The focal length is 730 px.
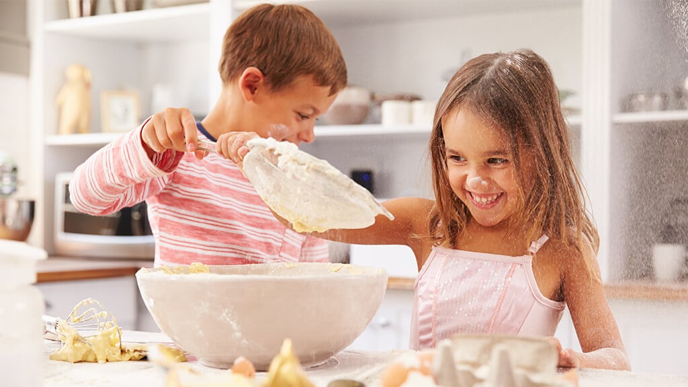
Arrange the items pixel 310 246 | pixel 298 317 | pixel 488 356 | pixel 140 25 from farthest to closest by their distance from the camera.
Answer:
pixel 140 25 > pixel 310 246 > pixel 298 317 > pixel 488 356

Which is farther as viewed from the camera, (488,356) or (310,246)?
(310,246)

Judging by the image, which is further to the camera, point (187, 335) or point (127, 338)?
point (127, 338)

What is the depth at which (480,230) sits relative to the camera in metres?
0.84

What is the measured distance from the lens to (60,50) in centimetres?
212

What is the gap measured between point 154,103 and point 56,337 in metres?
1.53

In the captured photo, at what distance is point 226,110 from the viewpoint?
41.7 inches

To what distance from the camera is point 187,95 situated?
2158mm

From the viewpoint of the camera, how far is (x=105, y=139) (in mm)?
2006

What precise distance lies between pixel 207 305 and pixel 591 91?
27.4 inches

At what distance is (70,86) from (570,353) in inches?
72.7

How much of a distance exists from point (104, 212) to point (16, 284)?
1.69 ft

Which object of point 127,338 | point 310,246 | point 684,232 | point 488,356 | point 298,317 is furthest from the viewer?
point 310,246

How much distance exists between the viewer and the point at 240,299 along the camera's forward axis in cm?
52

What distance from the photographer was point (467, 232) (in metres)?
0.85

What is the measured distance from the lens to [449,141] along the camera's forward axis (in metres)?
0.84

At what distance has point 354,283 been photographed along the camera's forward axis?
0.55 m

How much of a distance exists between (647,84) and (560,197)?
24 cm

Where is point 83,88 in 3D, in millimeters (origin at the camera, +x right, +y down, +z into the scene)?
(-751, -303, 2104)

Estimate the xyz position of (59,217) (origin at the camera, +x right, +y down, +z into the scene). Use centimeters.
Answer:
(-81, 7, 207)

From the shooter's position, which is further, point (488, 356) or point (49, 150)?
point (49, 150)

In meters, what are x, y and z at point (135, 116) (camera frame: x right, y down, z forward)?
(-0.60, -0.22, 2.10)

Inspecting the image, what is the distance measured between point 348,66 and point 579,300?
49cm
